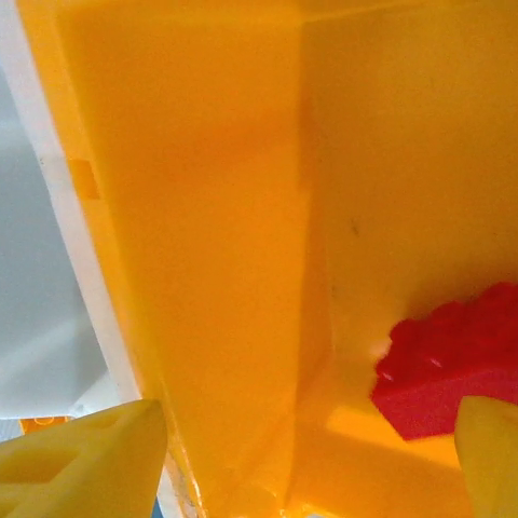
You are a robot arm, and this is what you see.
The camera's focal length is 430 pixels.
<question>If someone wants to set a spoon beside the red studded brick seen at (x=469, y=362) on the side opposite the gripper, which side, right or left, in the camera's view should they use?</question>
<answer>right</answer>
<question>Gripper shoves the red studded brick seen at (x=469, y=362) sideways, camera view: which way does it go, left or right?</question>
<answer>right</answer>
